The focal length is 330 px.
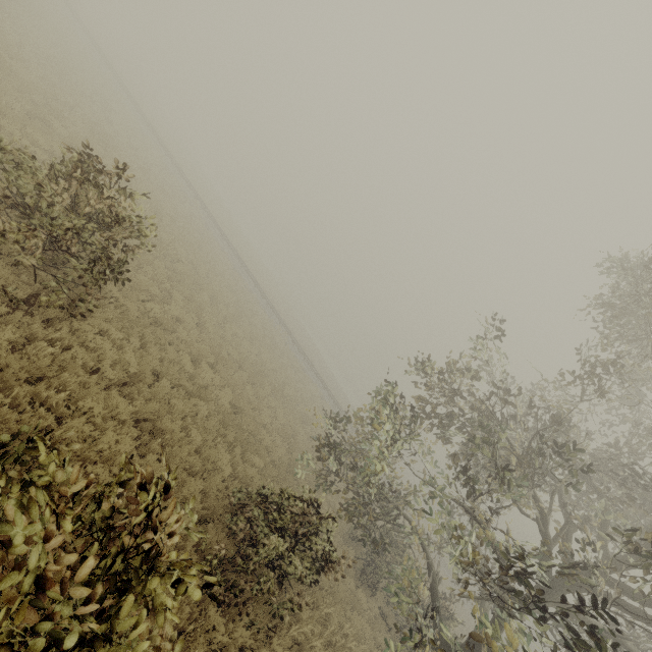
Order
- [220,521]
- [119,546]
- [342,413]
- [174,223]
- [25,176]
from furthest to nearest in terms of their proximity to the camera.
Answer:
[342,413] → [174,223] → [220,521] → [25,176] → [119,546]

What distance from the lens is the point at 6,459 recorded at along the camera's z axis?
3121 mm

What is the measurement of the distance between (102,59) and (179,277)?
92.4ft

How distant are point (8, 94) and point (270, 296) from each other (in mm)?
28114

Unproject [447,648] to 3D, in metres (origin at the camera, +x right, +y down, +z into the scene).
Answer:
(3.23, 8.55, 8.64)

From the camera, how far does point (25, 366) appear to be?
18.7 ft

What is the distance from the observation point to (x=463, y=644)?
28.3 feet

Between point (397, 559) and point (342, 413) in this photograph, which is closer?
point (397, 559)

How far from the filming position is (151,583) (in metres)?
2.31

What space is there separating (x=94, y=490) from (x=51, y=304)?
18.9 feet

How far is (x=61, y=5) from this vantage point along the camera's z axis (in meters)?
26.1

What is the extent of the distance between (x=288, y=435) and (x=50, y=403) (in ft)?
37.6

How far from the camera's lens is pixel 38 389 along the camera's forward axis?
5559 millimetres

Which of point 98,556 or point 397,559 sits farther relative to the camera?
point 397,559

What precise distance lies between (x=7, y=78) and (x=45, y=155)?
367 cm

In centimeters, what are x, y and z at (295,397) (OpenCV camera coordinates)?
(-197, 471, 2136)

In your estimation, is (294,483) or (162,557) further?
(294,483)

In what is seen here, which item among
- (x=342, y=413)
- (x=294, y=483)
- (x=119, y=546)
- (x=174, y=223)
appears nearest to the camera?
(x=119, y=546)

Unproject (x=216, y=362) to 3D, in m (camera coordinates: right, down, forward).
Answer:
(-4.39, 1.45, 13.05)

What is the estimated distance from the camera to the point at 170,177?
25672 millimetres

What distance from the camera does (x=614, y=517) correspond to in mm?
8914

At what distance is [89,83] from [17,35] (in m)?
6.47
